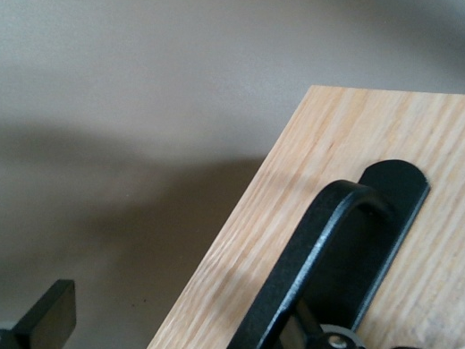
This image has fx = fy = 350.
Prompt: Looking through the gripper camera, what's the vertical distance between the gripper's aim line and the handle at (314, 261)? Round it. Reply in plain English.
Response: 2 cm up in the wrist view.

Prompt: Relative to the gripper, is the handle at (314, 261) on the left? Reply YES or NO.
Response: NO

